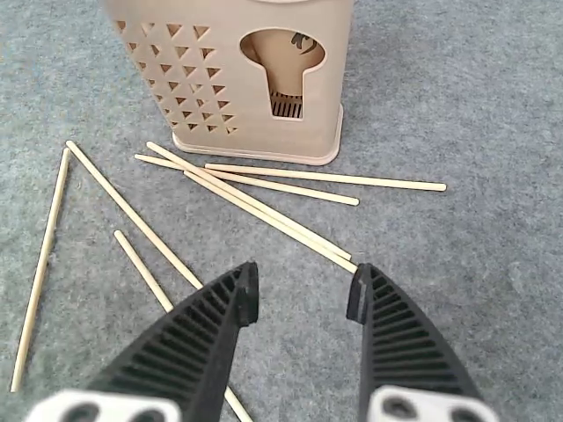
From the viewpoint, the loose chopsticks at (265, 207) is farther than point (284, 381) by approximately 5.2 cm.
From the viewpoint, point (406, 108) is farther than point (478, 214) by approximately 4.7 cm.
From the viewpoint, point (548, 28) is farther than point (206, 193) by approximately 6.2 cm.
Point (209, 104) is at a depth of 28.1 cm.
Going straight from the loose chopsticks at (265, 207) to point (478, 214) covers 16.5 cm.
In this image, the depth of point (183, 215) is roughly 31.6 cm.
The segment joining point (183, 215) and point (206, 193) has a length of 2.6 cm.
